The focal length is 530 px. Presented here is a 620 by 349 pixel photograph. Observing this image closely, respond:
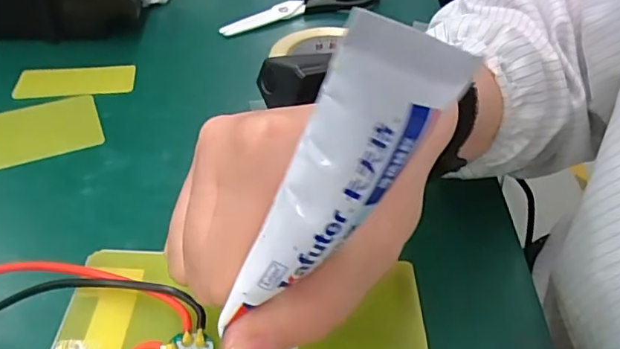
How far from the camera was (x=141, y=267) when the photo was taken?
23.3 cm

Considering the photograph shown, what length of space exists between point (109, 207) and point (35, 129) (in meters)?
0.109

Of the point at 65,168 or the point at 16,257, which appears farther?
the point at 65,168

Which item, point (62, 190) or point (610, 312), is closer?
point (610, 312)

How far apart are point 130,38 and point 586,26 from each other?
387mm

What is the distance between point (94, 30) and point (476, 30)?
362 mm

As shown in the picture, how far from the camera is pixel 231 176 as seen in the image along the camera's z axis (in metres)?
0.154

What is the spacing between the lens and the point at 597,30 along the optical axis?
11.47 inches

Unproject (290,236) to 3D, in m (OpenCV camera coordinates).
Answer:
(-0.005, 0.015, 0.133)

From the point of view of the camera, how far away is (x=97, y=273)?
22.3 cm

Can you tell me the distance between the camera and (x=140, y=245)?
33.7 centimetres

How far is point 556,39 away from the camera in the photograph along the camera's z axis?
313 mm

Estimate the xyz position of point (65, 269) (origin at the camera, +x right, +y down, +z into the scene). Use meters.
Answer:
(-0.106, 0.041, 0.230)

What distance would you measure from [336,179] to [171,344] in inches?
4.61

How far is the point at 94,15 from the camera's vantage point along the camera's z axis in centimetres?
48.2

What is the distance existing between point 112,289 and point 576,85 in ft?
0.892

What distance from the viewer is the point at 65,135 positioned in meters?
0.397

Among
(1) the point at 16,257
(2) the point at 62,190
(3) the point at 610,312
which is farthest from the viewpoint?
(2) the point at 62,190

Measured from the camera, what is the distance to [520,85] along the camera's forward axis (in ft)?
0.950

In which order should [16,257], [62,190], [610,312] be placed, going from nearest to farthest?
[610,312] < [16,257] < [62,190]

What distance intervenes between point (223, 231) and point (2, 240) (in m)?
0.241

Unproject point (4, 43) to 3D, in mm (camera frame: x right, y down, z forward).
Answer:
(-284, -122, 480)
